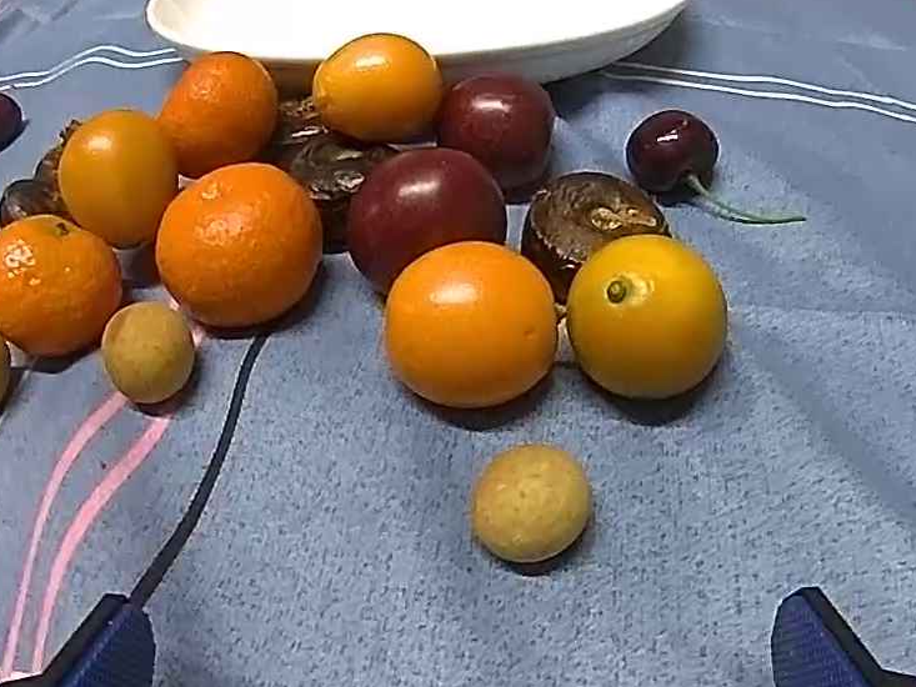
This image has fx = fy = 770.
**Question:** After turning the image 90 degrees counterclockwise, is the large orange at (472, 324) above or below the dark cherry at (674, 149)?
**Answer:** Below

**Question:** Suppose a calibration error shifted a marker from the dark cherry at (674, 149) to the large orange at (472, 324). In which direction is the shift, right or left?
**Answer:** Left

